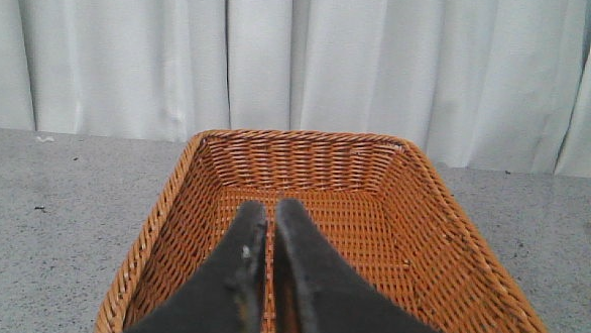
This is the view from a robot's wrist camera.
Relative to my fingers, the brown basket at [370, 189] is on my right.
In the pointing direction, the distance still to close between the jaws and the brown basket is 382 millimetres.
